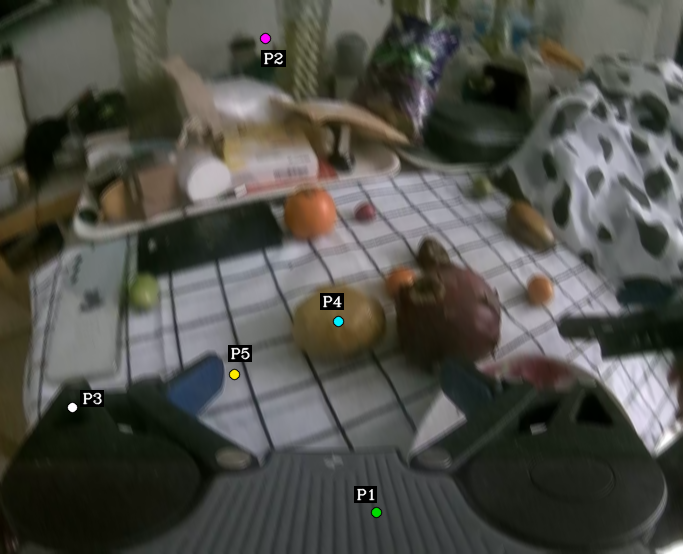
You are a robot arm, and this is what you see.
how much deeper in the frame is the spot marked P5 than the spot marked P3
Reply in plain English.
Around 16.1 cm, I think.
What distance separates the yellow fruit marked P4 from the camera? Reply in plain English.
21.3 cm from the camera.
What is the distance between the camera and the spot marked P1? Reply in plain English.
Around 4.6 cm.
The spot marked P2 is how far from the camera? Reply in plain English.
It's about 73.6 cm away.
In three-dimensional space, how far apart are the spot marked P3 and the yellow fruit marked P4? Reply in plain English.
Estimated: 16.3 cm.
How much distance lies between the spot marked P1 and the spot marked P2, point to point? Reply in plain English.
I get 99.5 cm.
